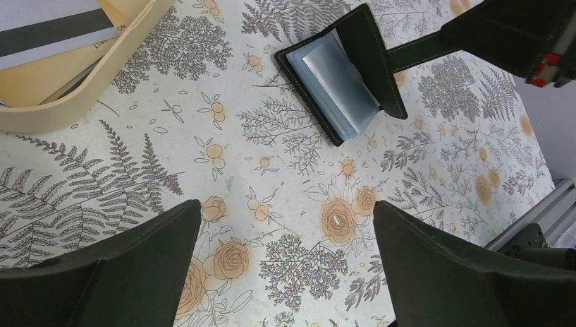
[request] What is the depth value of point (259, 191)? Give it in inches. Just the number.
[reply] 9.6
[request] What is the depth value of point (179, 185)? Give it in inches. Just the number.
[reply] 8.5
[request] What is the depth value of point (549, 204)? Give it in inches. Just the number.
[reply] 19.6
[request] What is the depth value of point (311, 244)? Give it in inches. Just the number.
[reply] 10.1
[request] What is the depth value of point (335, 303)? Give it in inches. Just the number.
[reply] 10.0
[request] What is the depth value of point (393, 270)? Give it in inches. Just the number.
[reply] 4.8
